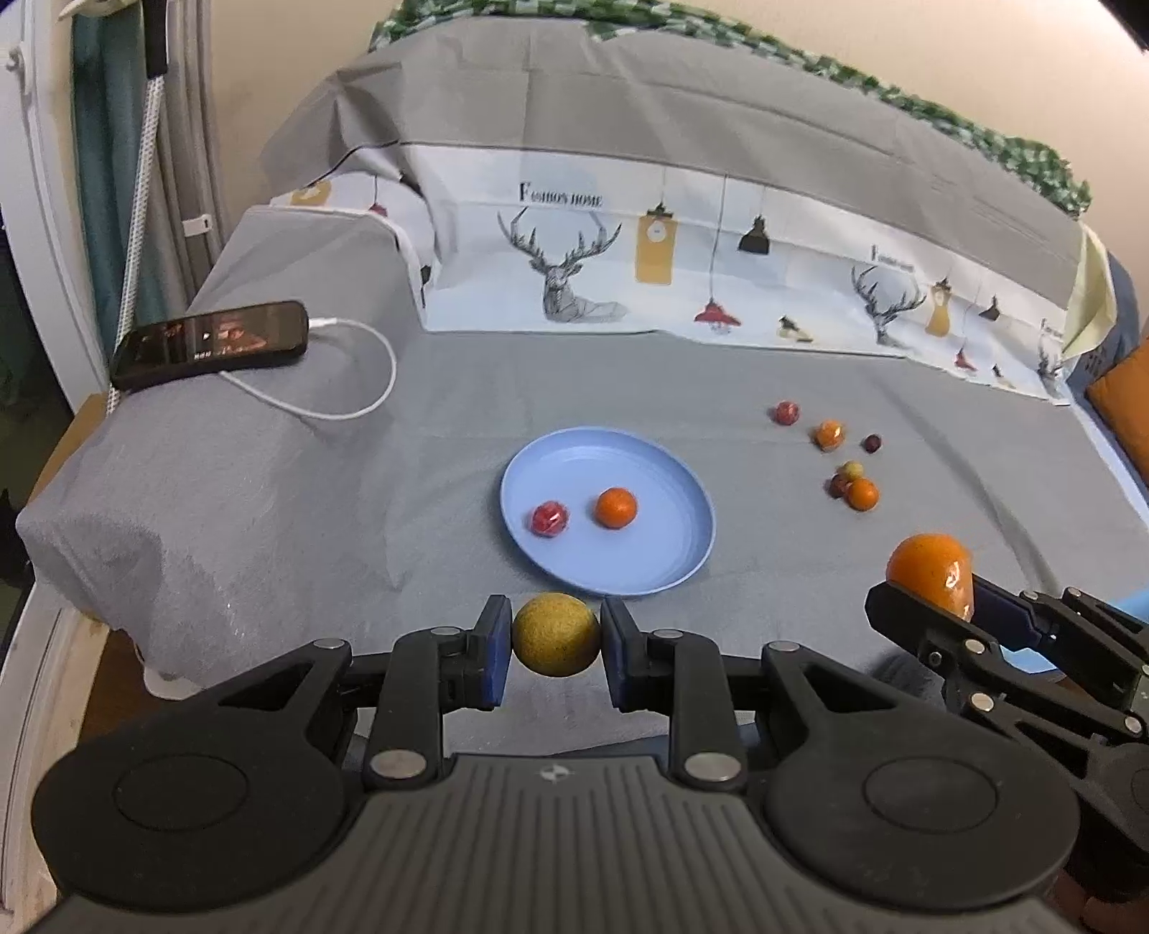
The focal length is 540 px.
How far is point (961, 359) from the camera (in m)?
0.865
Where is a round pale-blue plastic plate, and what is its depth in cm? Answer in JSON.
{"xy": [689, 536], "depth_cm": 48.4}
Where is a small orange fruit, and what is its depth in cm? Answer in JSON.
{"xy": [617, 506], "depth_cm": 47.4}
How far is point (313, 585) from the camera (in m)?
0.311
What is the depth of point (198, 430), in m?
0.290
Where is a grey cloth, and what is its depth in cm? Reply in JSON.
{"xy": [430, 446], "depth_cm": 52.4}
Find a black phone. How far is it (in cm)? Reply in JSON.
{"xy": [212, 343], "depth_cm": 32.7}
